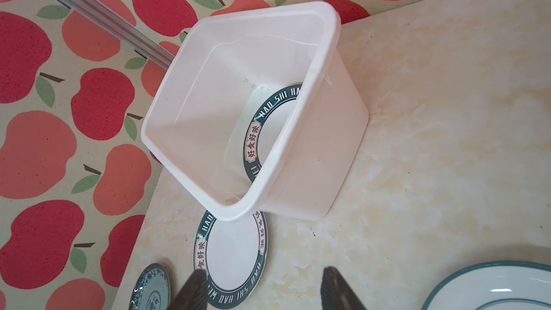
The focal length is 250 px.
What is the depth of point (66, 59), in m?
0.607
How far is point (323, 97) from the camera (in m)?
0.251
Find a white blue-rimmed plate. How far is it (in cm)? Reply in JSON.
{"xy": [149, 301], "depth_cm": 53.6}
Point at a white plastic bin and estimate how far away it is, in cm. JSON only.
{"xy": [248, 53], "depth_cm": 44.5}
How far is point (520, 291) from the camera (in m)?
0.215
